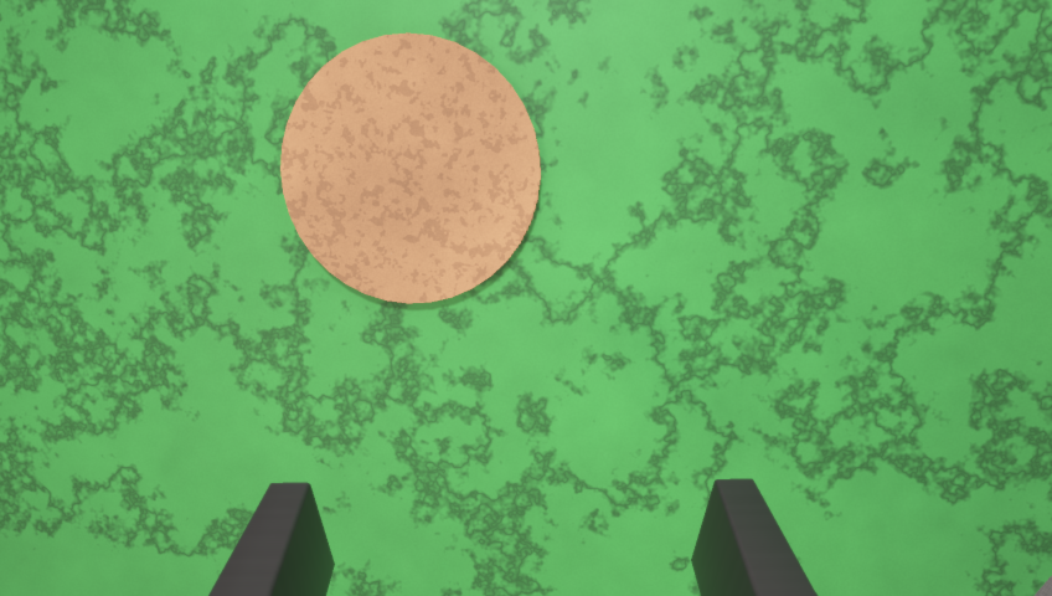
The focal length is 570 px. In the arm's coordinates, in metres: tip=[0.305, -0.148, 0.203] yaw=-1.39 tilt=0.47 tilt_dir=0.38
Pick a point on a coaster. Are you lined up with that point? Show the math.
Coaster: pixel (411, 168)
Where the gripper would land: (545, 355)
Gap right in the picture ≈ -0.049 m
Gap up in the picture ≈ 0.069 m
Picture right, in the arm's axes = (cos(yaw), sin(yaw)) = (cos(-1.39), sin(-1.39)) = (0.180, -0.984)
Picture up, in the arm's axes = (-sin(yaw), cos(yaw)) = (0.984, 0.180)
Move = gap right × picture right + gap up × picture up = -0.049 × (0.180, -0.984) + 0.069 × (0.984, 0.180) = (0.059, 0.061) m
New position = tip + move = (0.305, -0.148) + (0.059, 0.061) = (0.364, -0.087) m
Length of the move = √(0.059² + 0.061²) = 0.085 m
Lined up (within 0.02 m)? 0.085 ≥ 0.02, so no
